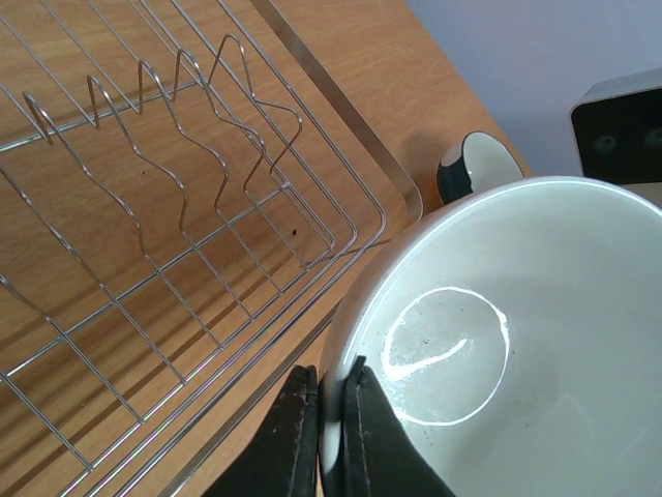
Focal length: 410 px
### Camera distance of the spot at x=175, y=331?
Approximately 27.0 centimetres.

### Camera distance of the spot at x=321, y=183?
Approximately 36.0 centimetres.

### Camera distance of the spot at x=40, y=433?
Approximately 21.5 centimetres.

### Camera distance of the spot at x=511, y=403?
Approximately 14.6 centimetres.

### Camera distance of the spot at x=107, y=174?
Approximately 28.4 centimetres.

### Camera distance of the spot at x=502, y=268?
Approximately 13.7 centimetres.

